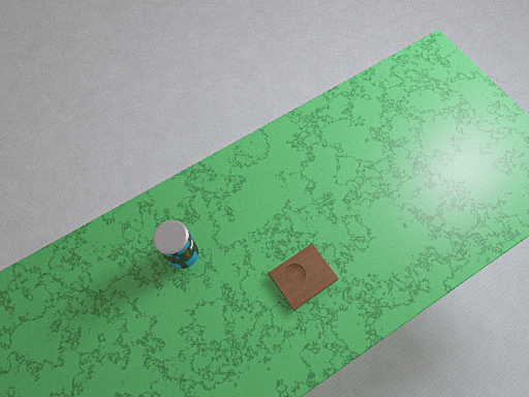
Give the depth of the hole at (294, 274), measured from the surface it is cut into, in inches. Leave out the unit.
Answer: 0.2
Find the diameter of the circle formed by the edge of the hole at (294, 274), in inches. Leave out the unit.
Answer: 1.7
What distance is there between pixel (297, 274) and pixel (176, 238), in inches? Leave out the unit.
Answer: 10.1
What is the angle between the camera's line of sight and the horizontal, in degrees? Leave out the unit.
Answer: 67
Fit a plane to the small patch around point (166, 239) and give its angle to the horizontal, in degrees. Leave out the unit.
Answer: 0
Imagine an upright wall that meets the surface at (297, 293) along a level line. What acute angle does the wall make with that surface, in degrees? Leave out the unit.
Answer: 90
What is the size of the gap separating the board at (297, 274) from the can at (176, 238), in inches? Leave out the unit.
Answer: 6.0
